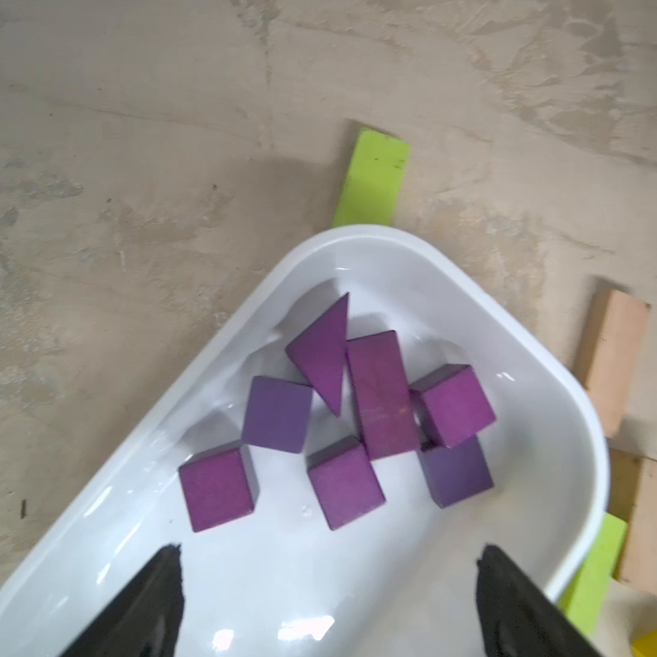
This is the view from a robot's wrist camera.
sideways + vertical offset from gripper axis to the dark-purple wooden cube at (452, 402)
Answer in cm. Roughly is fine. Move 6 centimetres to the right and 3 centimetres down.
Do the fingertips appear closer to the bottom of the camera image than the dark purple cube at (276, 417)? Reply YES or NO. YES.
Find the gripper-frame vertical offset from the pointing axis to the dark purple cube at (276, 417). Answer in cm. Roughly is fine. In gripper coordinates, the vertical correction needed to align with the dark purple cube at (276, 417) is 3 centimetres down.
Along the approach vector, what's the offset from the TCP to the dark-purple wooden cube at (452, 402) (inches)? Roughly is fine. Close to 4 inches.
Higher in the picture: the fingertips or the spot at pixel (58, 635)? The fingertips are higher in the picture.
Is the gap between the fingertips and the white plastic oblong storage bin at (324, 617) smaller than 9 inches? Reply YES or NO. YES
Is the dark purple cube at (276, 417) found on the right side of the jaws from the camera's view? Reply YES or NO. NO
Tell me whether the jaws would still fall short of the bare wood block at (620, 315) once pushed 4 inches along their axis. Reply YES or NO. YES
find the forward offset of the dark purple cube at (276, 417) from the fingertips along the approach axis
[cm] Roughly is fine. The dark purple cube at (276, 417): 9 centimetres.
